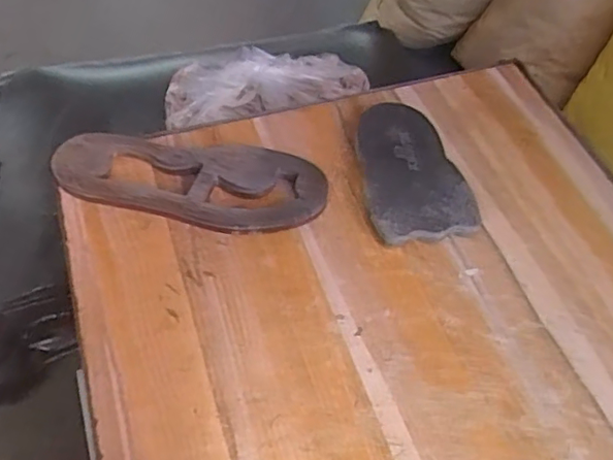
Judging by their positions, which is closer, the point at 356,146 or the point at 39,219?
the point at 356,146

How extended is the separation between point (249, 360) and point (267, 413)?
0.052 m

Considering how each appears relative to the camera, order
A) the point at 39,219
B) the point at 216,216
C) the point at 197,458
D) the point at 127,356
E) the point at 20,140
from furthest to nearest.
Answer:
1. the point at 20,140
2. the point at 39,219
3. the point at 216,216
4. the point at 127,356
5. the point at 197,458

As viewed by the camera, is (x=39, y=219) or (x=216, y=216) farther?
(x=39, y=219)

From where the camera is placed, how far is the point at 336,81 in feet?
3.921

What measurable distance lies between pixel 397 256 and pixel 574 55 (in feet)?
3.534

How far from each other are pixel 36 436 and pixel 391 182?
96.1 centimetres

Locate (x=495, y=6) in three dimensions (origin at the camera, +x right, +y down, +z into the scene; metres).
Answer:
(0.496, -0.586, 1.586)

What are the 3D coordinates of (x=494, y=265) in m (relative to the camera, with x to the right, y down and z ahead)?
(0.191, 0.036, 0.615)

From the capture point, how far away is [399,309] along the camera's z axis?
1.921ft

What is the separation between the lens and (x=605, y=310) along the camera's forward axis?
22.97 inches

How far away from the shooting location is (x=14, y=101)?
130.8 centimetres

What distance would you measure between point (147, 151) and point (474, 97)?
15.67 inches

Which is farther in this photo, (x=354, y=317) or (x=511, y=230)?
(x=511, y=230)

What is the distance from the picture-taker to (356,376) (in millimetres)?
546

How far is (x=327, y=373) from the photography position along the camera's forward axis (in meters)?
0.547

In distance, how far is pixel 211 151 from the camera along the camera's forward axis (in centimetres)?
65.0

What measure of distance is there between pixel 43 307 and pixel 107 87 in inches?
22.09

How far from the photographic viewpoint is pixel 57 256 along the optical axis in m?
1.047

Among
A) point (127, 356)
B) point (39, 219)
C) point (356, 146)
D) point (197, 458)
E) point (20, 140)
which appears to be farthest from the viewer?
point (20, 140)

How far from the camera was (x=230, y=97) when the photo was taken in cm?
116.2

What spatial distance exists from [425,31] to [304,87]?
0.822 m

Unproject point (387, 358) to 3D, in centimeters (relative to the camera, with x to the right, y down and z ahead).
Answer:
(7.5, 11.8, 55.7)
